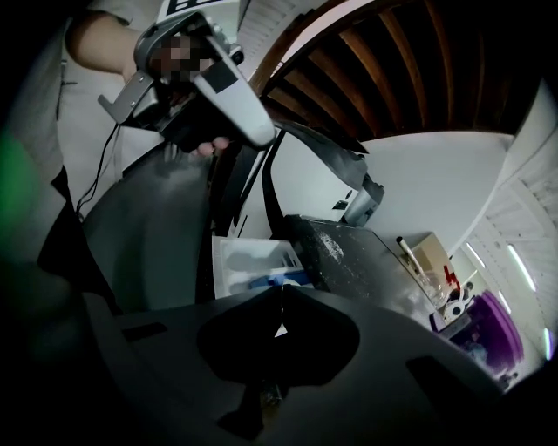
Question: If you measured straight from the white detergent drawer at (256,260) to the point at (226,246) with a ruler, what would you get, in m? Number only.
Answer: 0.081

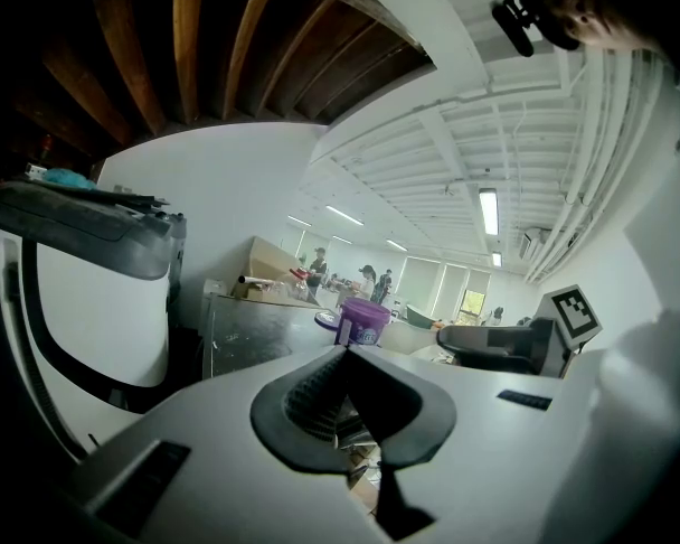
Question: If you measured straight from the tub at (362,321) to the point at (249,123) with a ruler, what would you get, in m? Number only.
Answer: 1.756

